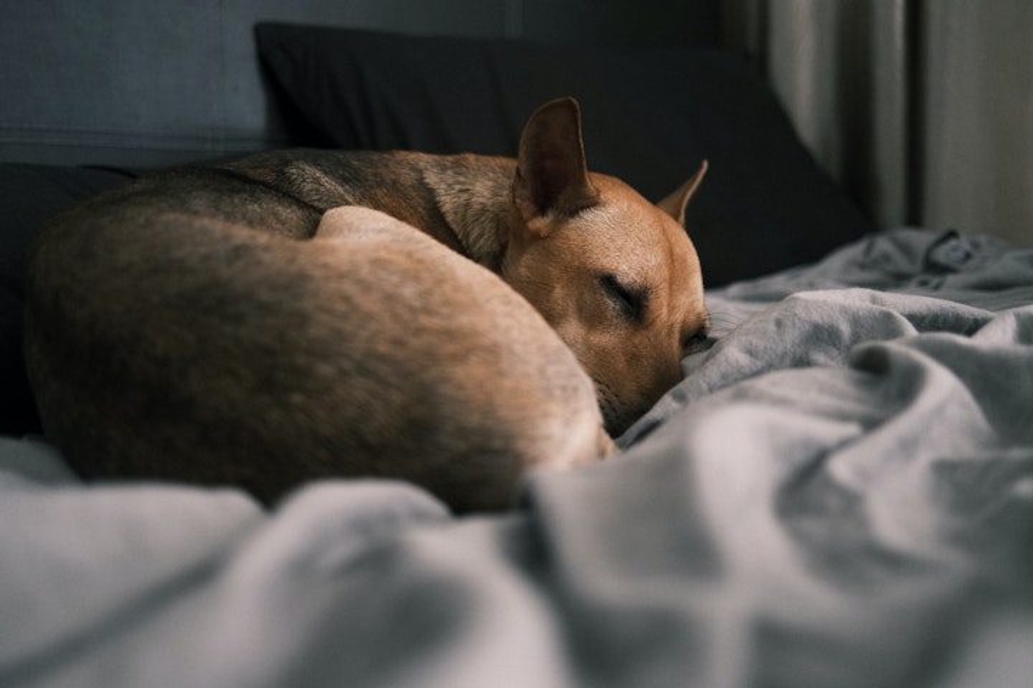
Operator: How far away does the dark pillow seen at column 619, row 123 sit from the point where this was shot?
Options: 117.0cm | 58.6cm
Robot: 117.0cm
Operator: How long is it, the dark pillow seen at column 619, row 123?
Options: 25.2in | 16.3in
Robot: 25.2in
